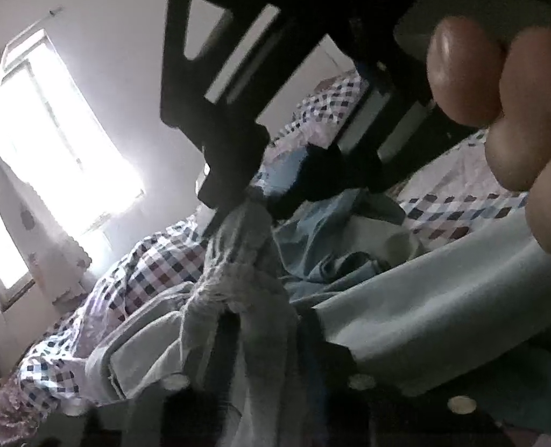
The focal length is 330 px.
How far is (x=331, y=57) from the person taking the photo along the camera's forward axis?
5.227 feet

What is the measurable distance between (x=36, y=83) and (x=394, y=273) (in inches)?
75.52

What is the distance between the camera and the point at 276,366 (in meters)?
0.113

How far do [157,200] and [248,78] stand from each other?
1.367 metres

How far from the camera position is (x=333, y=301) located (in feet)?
0.981

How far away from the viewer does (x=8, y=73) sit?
4.165 feet

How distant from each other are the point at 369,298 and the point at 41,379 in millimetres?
922

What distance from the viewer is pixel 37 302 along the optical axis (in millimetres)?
1199

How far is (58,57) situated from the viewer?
1287mm

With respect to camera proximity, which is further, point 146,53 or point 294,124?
point 146,53

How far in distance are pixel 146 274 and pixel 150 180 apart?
64.6 centimetres

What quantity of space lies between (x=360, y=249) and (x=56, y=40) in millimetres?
1860

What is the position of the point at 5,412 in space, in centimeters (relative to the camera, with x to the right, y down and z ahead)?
(-83.7, 58.3, 63.8)

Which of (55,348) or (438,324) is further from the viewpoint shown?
(55,348)

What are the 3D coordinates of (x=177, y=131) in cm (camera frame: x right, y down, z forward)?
(-43.9, -41.6, 140.7)

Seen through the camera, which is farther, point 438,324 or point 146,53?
point 146,53

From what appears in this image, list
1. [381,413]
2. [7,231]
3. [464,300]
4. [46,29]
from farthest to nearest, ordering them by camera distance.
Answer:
[46,29] > [7,231] > [464,300] > [381,413]

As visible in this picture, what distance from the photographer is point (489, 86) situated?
0.050 metres

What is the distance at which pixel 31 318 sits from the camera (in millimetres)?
1180

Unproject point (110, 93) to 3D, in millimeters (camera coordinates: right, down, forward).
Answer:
(-775, -627, 1346)

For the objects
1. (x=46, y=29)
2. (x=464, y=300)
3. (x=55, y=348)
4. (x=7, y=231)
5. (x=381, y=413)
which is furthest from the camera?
(x=46, y=29)

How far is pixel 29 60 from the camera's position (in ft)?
4.295

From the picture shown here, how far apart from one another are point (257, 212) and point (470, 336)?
0.469ft
